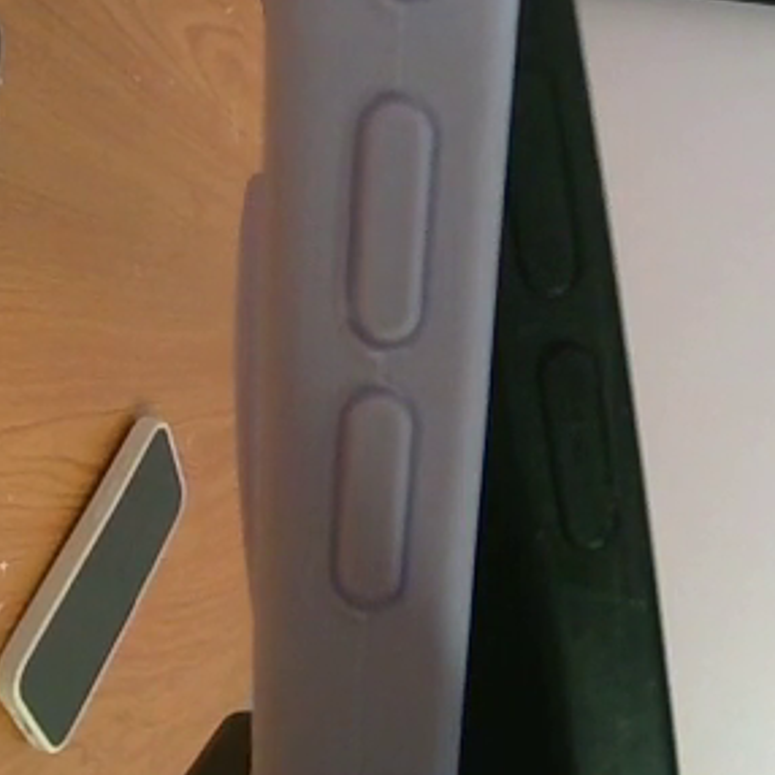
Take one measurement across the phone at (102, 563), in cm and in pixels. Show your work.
True span ≈ 15.3 cm
Endpoints: (21, 727), (169, 431)
Span in pixels = √((169 - 21)² + (727 - 431)²) = 331 px
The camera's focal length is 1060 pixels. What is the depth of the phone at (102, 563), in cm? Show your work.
Depth = focal length × true span / span in pixels = 1060 × 15.3 / 331 = 49.0 cm
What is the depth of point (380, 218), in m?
0.049
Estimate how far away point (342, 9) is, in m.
0.048
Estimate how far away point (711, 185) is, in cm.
81.2
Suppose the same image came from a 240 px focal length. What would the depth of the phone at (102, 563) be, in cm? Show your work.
Depth = focal length × true span / span in pixels = 240 × 15.3 / 331 = 11.1 cm
